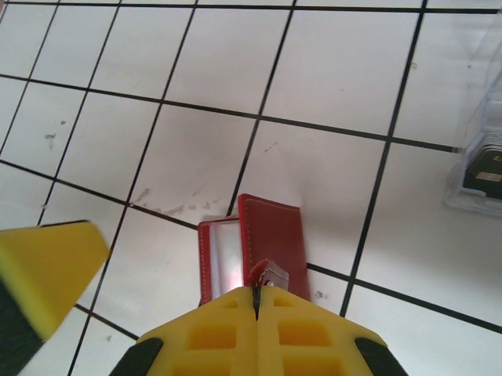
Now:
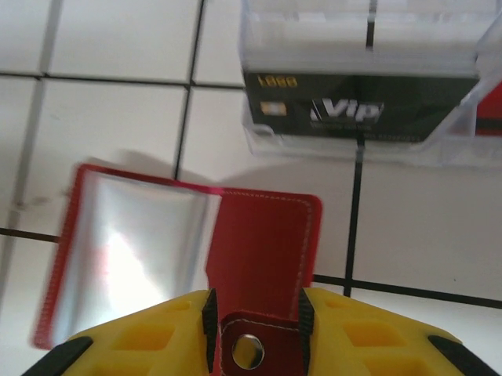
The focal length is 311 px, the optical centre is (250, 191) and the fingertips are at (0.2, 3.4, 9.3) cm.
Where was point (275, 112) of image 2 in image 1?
[488, 179]
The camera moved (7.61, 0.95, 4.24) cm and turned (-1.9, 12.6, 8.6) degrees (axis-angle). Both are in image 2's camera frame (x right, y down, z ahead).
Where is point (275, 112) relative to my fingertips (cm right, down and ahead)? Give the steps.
Match in image 1: (488, 179)
Lens distortion: small
With the camera's turn undone = (488, 179) rotated by (1.9, -12.6, -8.6) degrees = (390, 144)
Shift in x = 390 - 275 = 115 px
Pixels from centre = 390 - 250 = 140 px
Depth = (focal length · move right - pixels from centre · move ahead) / shift = (311 · 7.61 - 140 · 4.24) / 115 = (2366.71 - 593.6) / 115 = 1773.11 / 115 = 15.4 cm
Right of the camera = (x - centre x) · depth / focal length = (275 - 250) · 15.4 / 311 = 1.2 cm
Down from the camera = (y - centre y) · depth / focal length = (112 - 191) · 15.4 / 311 = -3.9 cm
From the fingertips = (right, down, depth) - fingertips = (1.2, -3.9, 15.4) - (0.2, 3.4, 9.3) = (1.0, -7.3, 6.1) cm
Between the fingers? no
